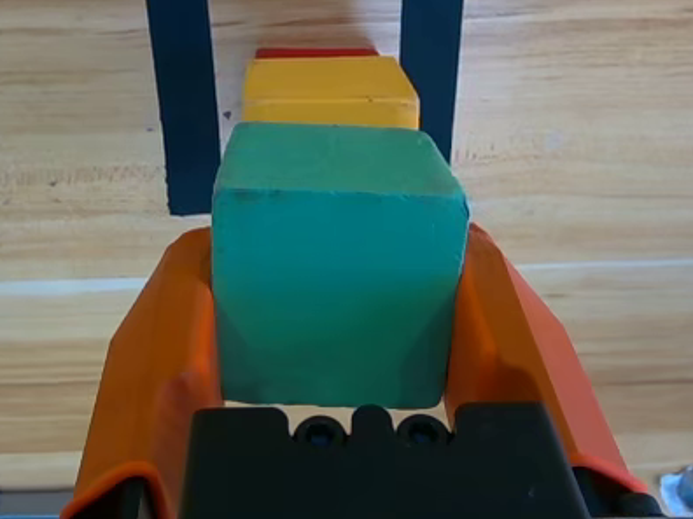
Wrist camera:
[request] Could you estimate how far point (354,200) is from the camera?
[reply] 4.3 inches from the camera.
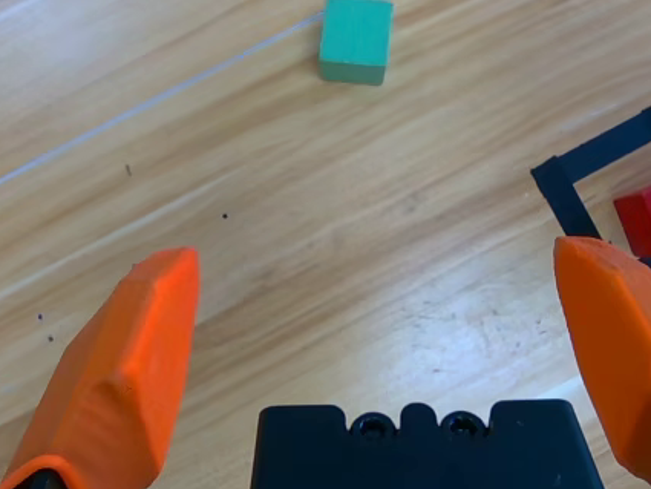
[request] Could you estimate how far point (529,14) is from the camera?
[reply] 15.2 inches from the camera.
